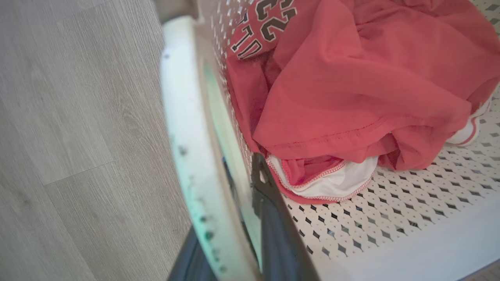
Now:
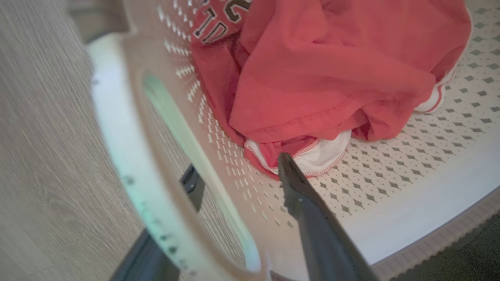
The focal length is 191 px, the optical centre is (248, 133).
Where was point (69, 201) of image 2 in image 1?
[136, 115]
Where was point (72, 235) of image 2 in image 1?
[132, 139]
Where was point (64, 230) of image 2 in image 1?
[128, 135]
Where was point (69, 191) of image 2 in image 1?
[137, 109]
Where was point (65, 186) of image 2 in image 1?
[136, 106]
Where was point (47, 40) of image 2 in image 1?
[142, 21]
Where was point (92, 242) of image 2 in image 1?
[143, 145]
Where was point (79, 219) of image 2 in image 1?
[139, 129]
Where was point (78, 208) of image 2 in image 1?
[140, 121]
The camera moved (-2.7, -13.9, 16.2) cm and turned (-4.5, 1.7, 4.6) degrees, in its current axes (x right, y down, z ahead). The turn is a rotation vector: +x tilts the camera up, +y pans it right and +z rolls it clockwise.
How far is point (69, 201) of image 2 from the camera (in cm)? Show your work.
Match in image 1: (136, 115)
Lens distortion: too large to triangulate
Depth ≈ 23.8 cm
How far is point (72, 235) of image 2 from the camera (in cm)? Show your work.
Match in image 1: (132, 139)
Lens distortion: too large to triangulate
Depth ≈ 24.8 cm
